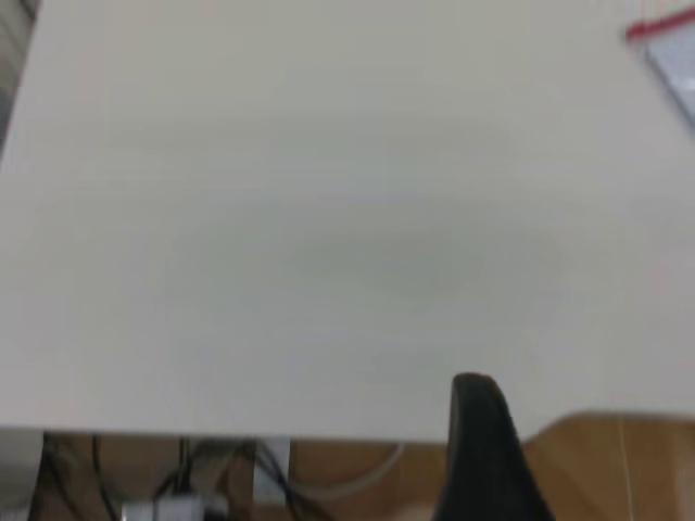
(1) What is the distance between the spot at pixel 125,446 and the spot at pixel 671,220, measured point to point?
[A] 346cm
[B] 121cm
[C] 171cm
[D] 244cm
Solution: [B]
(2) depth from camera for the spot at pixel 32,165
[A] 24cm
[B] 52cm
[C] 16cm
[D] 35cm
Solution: [B]
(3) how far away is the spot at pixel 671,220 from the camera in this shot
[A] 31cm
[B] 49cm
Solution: [B]
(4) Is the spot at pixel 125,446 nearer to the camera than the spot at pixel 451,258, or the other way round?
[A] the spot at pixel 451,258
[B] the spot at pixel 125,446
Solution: [A]
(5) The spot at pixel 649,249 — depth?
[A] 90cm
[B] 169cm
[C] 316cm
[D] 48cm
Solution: [D]
